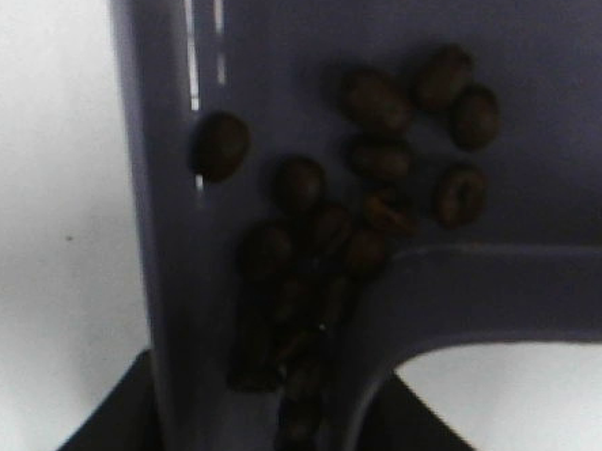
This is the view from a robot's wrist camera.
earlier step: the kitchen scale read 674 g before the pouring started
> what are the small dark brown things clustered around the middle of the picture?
they look like roasted coffee beans.
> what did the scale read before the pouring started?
674 g
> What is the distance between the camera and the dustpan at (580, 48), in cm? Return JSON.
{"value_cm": 10.7}
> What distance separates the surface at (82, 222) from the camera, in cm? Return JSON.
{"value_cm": 10.9}
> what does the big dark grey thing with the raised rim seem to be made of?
it looks like it's made of smooth plastic.
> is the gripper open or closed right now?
partly open, fingers apart
